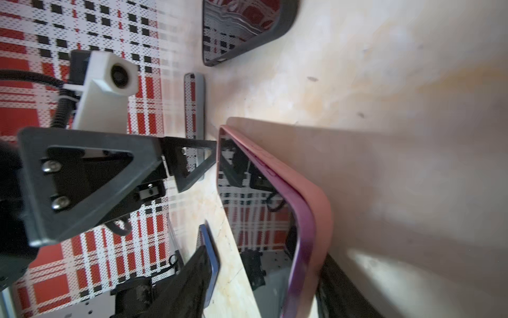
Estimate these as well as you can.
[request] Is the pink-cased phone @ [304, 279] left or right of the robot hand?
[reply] Right.
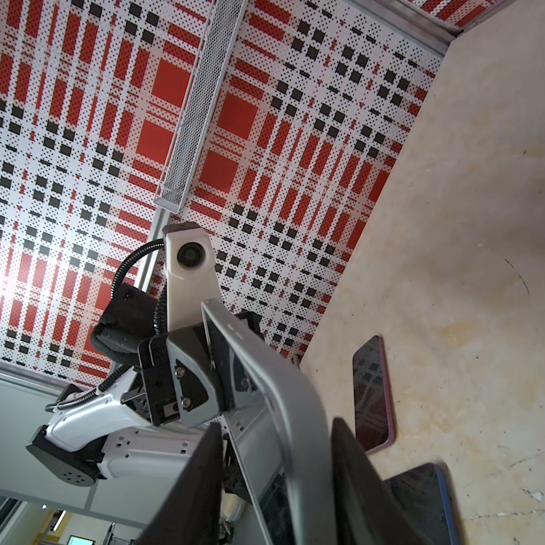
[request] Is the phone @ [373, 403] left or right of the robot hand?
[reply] Right.
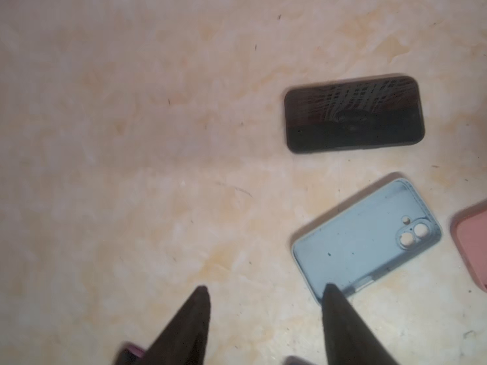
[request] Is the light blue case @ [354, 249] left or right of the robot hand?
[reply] Right.
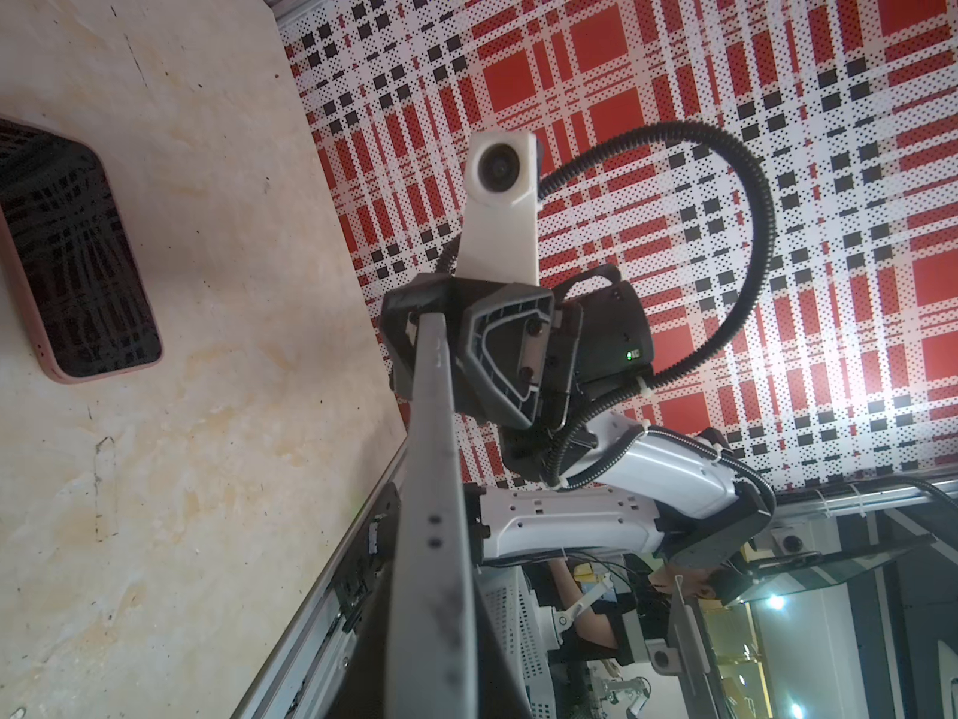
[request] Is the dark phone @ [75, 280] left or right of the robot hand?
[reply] Left.
